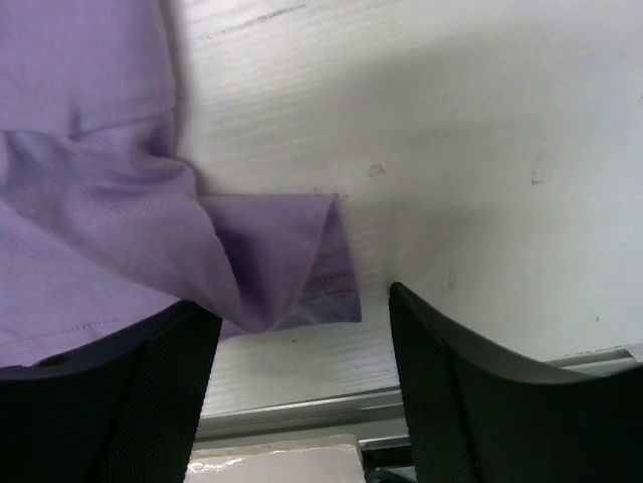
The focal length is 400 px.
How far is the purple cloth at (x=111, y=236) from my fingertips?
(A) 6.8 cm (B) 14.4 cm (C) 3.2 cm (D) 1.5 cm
A
